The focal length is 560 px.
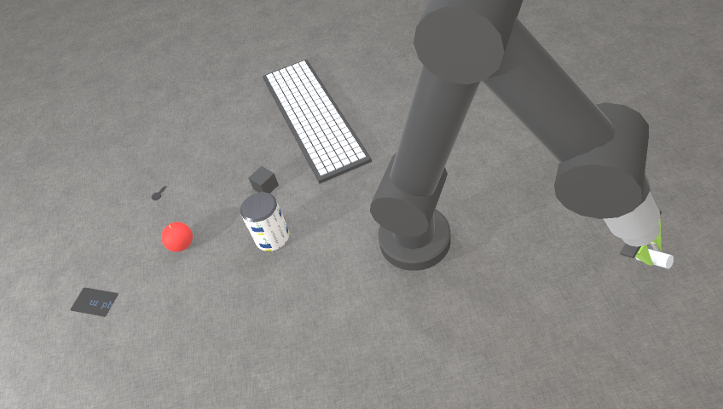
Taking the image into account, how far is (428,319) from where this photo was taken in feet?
3.333

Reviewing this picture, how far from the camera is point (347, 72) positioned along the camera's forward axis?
1.493m

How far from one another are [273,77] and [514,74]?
93.9 centimetres

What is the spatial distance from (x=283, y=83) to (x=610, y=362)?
3.315ft

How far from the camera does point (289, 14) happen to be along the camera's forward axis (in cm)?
171.1

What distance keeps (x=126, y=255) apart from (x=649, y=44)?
1332 mm

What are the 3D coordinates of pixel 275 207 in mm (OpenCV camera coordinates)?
(-167, 6, 1092)

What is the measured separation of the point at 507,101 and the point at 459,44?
0.355ft

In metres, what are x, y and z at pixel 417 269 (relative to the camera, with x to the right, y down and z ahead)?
(0.107, 0.125, 1.075)

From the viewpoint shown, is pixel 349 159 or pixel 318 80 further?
pixel 318 80

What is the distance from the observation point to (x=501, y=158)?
1230 millimetres

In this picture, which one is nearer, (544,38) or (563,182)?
(563,182)

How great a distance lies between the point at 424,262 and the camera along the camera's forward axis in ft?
3.469

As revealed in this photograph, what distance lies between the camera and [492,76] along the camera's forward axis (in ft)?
2.258

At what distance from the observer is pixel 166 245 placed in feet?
3.811

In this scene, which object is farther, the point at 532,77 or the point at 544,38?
the point at 544,38

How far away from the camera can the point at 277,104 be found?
1.434m
